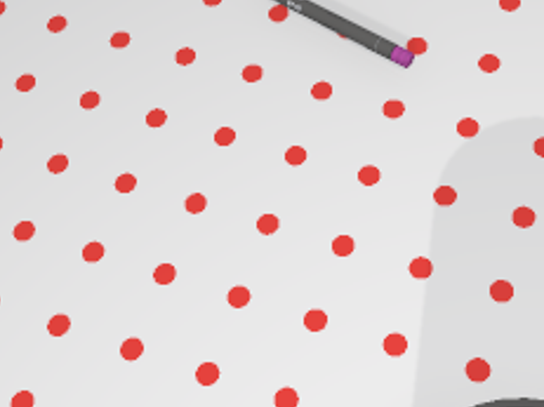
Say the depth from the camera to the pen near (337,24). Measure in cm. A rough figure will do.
The depth is 46 cm.
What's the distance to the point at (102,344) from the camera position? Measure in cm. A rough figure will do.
Around 41 cm.
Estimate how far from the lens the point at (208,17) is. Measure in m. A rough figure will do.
About 0.48 m from the camera.
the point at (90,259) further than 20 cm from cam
yep
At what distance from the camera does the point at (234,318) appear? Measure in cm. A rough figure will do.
41 cm or so.
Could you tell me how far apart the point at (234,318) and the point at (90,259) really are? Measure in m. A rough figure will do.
About 0.08 m.
